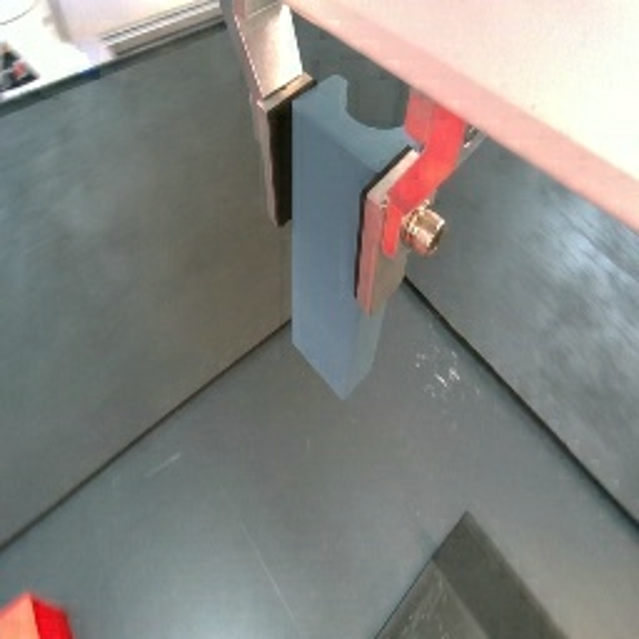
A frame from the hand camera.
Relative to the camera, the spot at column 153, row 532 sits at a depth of 11.9 in.
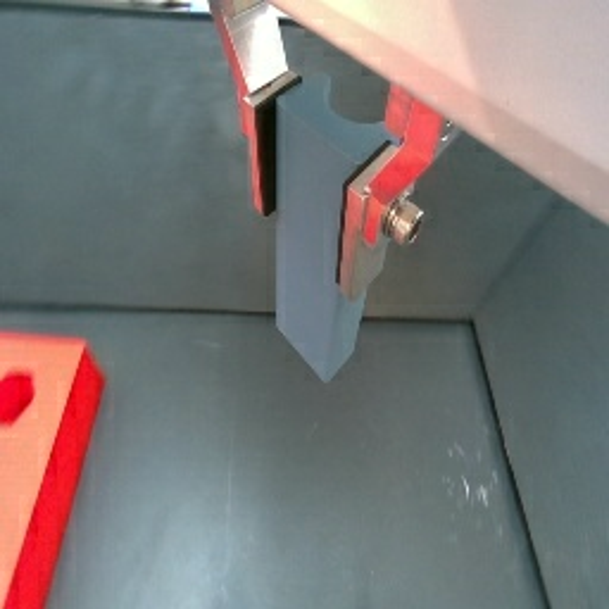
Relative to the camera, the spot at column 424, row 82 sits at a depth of 2.9 in.
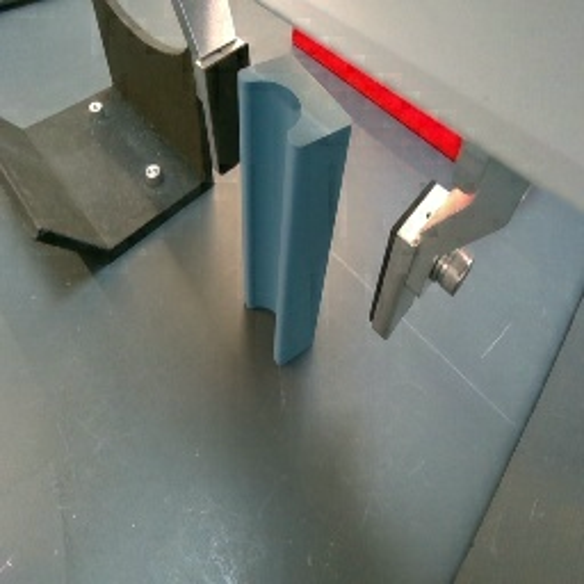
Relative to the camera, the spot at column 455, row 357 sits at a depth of 7.6 in.
